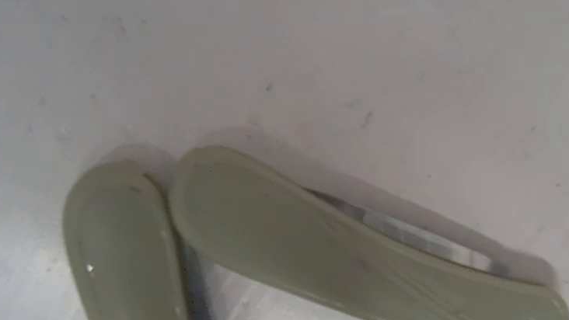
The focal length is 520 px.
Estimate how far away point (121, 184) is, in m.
0.11
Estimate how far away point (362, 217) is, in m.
0.12
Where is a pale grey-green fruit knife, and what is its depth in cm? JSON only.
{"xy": [291, 238], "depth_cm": 11.4}
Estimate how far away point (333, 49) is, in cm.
11.1
